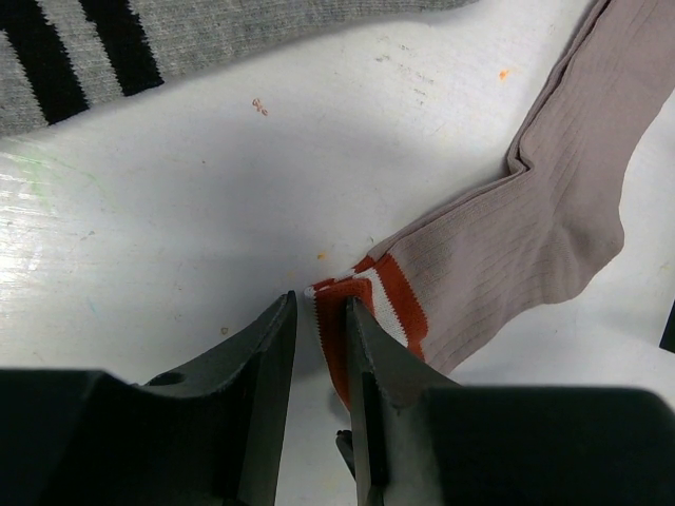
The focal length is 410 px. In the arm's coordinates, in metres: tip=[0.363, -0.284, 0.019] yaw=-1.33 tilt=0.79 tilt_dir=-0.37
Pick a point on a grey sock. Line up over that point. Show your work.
Grey sock: at (74, 55)
Going straight down, the gripper lands at: (314, 301)
Gap right in the picture ≈ -0.067 m
Gap up in the picture ≈ 0.076 m
Picture right, in the arm's axes = (cos(yaw), sin(yaw)) = (cos(-1.33), sin(-1.33)) = (0.238, -0.971)
Picture up, in the arm's axes = (-sin(yaw), cos(yaw)) = (0.971, 0.238)
Move = gap right × picture right + gap up × picture up = -0.067 × (0.238, -0.971) + 0.076 × (0.971, 0.238) = (0.058, 0.083) m
Goal = tip + move = (0.363, -0.284) + (0.058, 0.083) = (0.421, -0.201) m
Length of the move = √(0.058² + 0.083²) = 0.101 m
Lined up before moving (within 0.02 m)? 0.101 ≥ 0.02, so no
